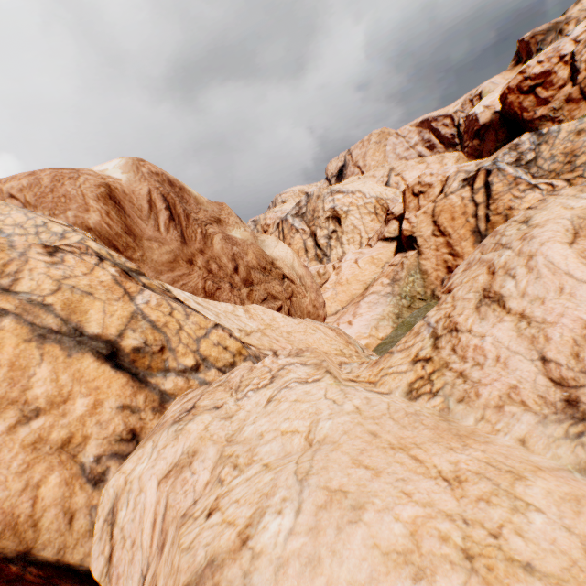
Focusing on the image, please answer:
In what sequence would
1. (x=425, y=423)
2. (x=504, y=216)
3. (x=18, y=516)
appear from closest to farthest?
(x=425, y=423), (x=18, y=516), (x=504, y=216)

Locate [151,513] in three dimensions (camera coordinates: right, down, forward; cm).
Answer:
(-166, 259, 345)

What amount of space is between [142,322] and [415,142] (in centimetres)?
9149

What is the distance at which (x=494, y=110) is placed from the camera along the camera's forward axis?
55.5 m

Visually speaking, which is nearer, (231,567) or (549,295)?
(231,567)

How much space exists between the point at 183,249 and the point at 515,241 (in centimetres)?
1095

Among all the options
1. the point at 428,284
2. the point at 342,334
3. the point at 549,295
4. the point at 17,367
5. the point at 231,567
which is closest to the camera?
the point at 231,567

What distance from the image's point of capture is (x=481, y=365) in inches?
135

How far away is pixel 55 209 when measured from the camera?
9461 millimetres

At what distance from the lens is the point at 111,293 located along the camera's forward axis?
6.38 m

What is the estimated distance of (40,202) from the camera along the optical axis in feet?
31.2

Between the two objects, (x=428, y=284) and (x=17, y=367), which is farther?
(x=428, y=284)

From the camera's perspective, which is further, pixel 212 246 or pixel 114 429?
pixel 212 246

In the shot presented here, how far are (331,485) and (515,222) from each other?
4628mm

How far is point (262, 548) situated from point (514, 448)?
2278mm

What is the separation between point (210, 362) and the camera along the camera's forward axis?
23.2 ft

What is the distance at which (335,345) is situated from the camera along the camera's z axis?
13.1m

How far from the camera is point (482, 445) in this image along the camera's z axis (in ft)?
8.25

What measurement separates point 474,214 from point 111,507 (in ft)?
67.4

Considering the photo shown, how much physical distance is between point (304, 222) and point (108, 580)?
40553 mm

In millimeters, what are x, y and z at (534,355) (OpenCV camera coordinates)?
(2544, 661, 3090)

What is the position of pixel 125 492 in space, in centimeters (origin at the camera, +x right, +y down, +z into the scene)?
(-224, 267, 393)

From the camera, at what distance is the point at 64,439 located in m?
4.42
